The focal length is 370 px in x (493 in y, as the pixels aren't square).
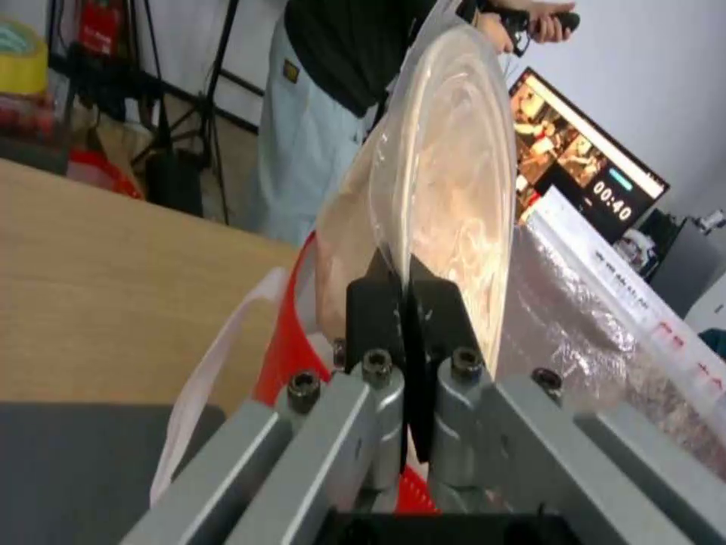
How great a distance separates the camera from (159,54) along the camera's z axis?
2343 mm

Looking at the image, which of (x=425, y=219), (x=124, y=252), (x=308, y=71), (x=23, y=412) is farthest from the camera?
(x=308, y=71)

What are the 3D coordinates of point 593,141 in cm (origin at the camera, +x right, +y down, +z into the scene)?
(77.1, -32.8, 121.2)

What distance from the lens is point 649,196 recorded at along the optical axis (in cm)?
106.9

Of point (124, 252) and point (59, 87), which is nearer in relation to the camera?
point (124, 252)

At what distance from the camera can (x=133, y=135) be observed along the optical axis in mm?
1685

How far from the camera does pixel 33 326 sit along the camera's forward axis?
0.35 m

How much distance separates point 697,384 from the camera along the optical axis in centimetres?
29.5

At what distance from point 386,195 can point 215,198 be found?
201.3 cm

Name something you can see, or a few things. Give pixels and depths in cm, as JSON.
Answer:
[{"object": "bowl", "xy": [446, 182], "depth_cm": 17.8}]

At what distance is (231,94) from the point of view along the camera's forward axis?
2.50 meters

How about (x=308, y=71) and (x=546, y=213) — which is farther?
(x=308, y=71)

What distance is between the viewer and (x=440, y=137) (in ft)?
0.55

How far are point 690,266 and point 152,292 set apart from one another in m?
2.01

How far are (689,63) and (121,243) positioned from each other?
4.56 meters

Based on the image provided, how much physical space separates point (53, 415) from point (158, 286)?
16.4cm

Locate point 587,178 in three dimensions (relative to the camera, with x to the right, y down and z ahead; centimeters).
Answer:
(74.2, -23.3, 119.6)

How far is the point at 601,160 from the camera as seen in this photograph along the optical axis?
1.18 m
